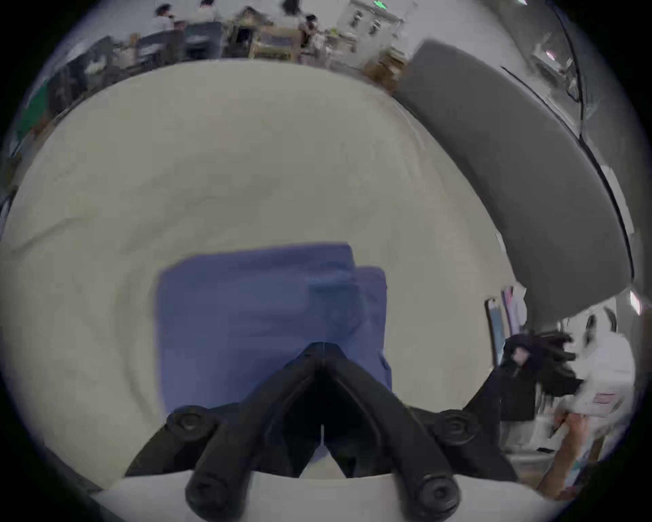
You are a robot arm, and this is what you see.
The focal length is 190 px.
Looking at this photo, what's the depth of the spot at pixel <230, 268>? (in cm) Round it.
The distance between the lens and the spot at pixel <230, 268> is 19 cm.
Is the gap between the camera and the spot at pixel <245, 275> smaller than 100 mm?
No
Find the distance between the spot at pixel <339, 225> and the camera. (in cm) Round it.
The spot at pixel <339, 225> has a depth from the camera of 26 cm.
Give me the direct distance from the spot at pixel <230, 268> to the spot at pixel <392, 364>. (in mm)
A string stretched from the spot at pixel <230, 268> to the spot at pixel <392, 364> would measure 220 mm.
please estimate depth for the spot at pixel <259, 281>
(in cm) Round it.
The spot at pixel <259, 281> sits 20 cm from the camera.
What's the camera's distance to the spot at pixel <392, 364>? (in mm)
Relative to the camera, the spot at pixel <392, 364> sits at a depth of 210 mm.
